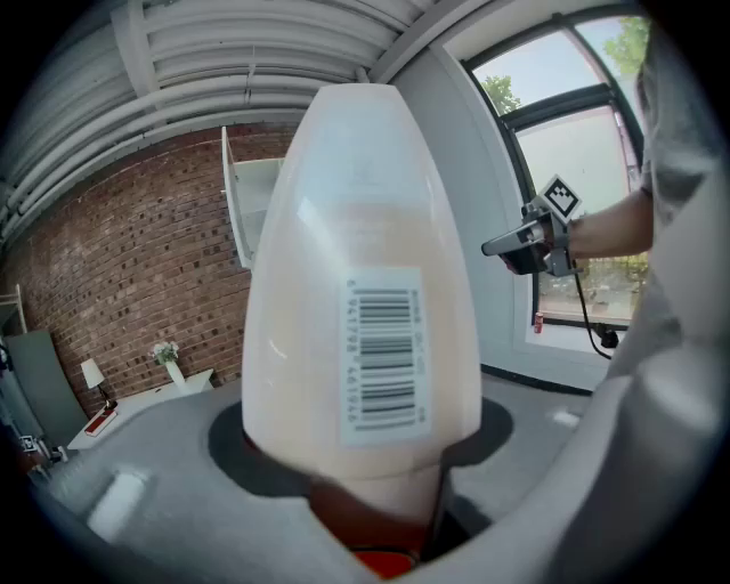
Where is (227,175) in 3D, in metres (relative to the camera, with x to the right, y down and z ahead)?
(-0.543, -0.447, 0.493)

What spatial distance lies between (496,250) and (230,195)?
0.835m

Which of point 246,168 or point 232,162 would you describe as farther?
point 246,168

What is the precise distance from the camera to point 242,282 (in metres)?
1.024

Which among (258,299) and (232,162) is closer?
(258,299)

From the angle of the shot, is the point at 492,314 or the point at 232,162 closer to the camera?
the point at 232,162

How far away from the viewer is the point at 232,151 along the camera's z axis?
34.49 inches

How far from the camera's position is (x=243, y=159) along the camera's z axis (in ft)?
3.053

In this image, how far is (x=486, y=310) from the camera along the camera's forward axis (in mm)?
1190

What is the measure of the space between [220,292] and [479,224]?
6.245 feet

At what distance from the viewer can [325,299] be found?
0.064 m

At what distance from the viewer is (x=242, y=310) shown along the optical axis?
3.359ft

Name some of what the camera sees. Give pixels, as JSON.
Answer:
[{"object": "barcode label", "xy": [386, 351]}]

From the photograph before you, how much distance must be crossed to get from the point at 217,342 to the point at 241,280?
46.3 cm

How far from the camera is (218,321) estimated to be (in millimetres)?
934

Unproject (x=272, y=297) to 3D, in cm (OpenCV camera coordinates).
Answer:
(-3.8, 0.3, 6.4)

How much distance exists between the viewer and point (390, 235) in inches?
2.89
